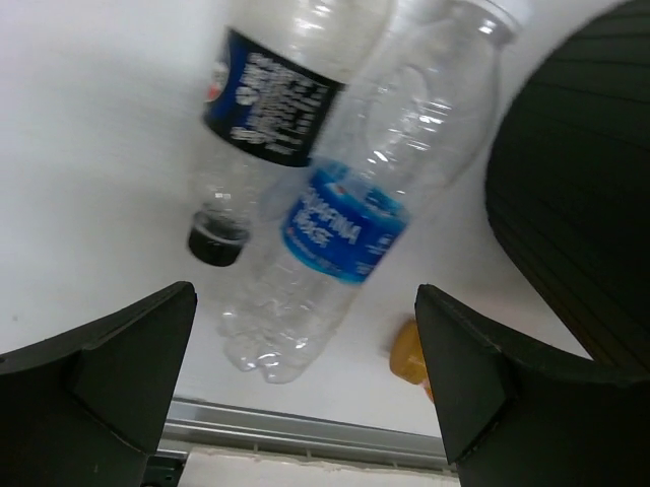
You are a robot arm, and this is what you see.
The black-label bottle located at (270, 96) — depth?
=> 6.1 inches
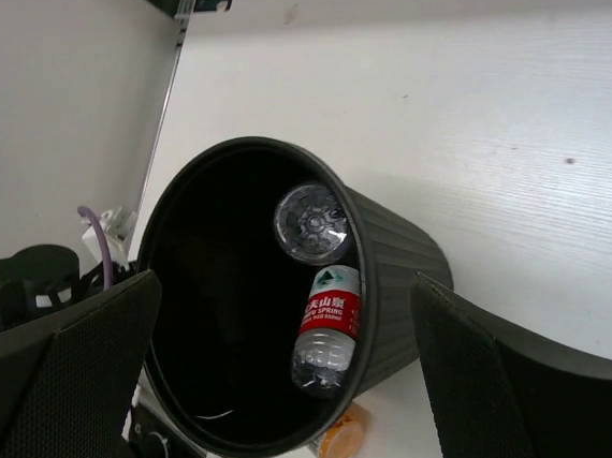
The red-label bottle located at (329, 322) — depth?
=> 15.3 inches
